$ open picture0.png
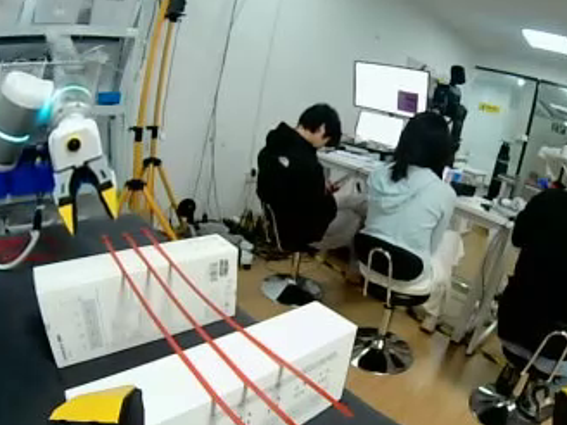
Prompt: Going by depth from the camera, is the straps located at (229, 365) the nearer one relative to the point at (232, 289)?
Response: Yes

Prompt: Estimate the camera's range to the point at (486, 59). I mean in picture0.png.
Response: The distance from the camera to the point at (486, 59) comes out to 4.99 metres.

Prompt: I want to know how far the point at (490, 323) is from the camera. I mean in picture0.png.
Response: The estimated depth of the point at (490, 323) from the camera is 1.90 metres.

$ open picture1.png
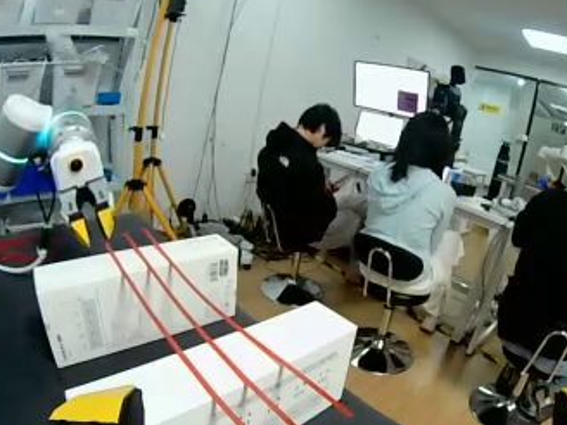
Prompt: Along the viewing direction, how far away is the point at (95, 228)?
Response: The z-distance from the camera to the point at (95, 228) is 0.76 metres.

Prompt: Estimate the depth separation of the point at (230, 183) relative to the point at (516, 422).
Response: How much farther the point at (230, 183) is than the point at (516, 422) from the camera: 1.92 metres.

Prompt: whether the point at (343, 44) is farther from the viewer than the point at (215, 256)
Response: Yes

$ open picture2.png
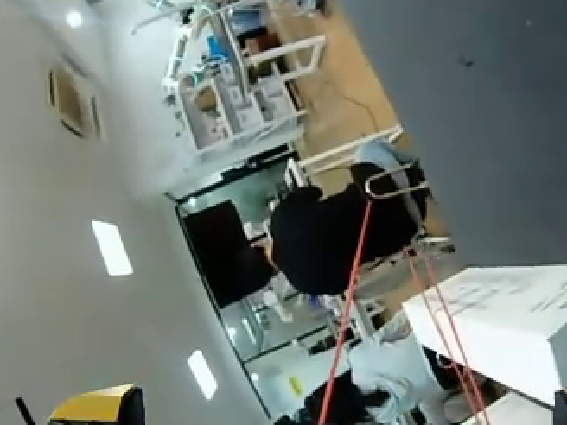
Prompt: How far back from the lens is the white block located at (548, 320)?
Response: The white block located at (548, 320) has a depth from the camera of 0.18 metres.

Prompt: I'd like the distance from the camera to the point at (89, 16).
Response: From where the picture was taken, the point at (89, 16) is about 4.49 metres away.

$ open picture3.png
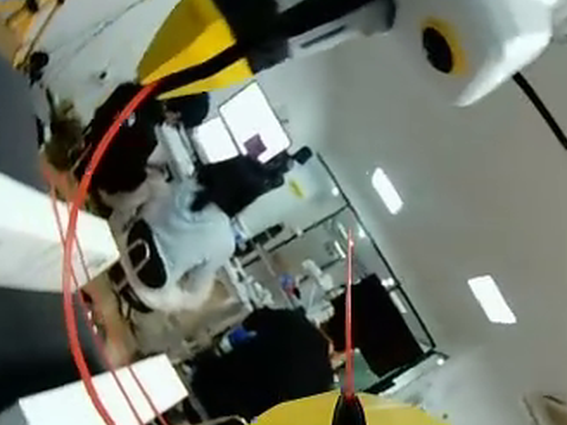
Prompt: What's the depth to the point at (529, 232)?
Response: The point at (529, 232) has a depth from the camera of 2.23 metres.

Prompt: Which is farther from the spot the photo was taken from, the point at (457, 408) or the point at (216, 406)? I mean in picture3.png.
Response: Looking at the point at (457, 408) and the point at (216, 406), the one further back is the point at (457, 408).

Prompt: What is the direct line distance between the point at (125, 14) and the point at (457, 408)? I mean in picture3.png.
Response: The straight-line distance between the point at (125, 14) and the point at (457, 408) is 5.57 metres.

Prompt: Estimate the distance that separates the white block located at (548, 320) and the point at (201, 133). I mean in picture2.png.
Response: Between the white block located at (548, 320) and the point at (201, 133), the distance is 4.83 metres.

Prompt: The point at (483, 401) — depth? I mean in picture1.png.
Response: The point at (483, 401) is at a depth of 1.29 metres.

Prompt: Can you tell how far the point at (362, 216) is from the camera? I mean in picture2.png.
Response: Looking through the camera, the point at (362, 216) is about 1.47 metres away.

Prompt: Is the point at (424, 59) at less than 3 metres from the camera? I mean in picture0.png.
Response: No

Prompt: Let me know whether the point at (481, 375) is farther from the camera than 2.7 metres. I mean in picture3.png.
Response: Yes

